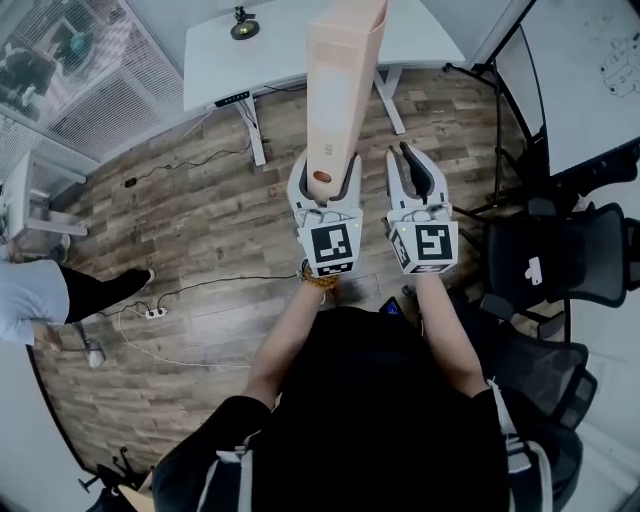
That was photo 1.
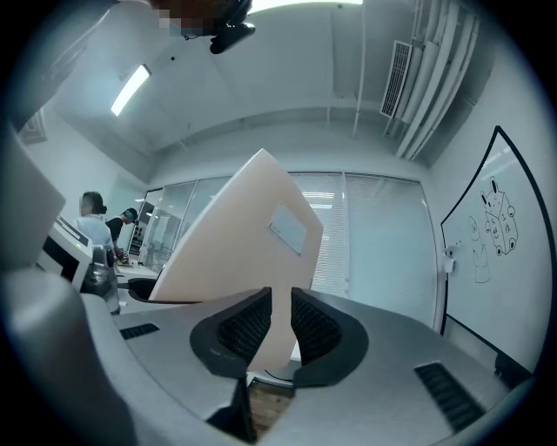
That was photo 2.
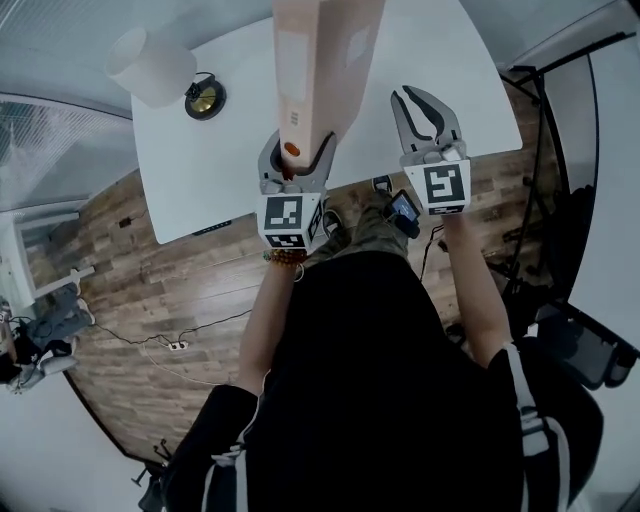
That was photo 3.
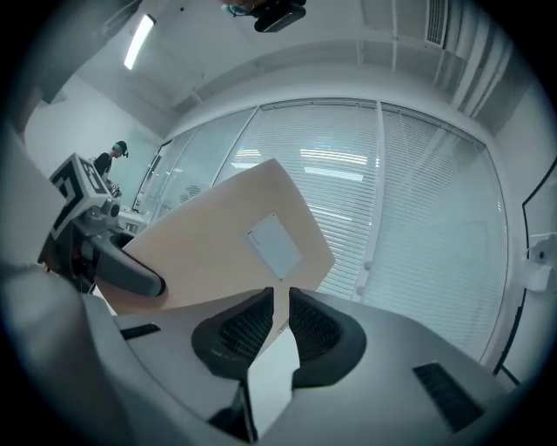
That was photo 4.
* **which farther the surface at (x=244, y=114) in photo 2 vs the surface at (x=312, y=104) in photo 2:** The surface at (x=244, y=114) in photo 2
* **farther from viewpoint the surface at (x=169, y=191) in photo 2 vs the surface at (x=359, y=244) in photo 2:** The surface at (x=169, y=191) in photo 2
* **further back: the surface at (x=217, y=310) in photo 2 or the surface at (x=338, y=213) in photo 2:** The surface at (x=338, y=213) in photo 2
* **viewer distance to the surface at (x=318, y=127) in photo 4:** 2.6 feet
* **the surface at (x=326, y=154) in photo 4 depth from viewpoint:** 2.3 feet
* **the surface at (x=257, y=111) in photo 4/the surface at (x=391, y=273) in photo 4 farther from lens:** The surface at (x=257, y=111) in photo 4
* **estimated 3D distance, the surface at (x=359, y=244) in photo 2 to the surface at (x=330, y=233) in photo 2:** 1.0 feet
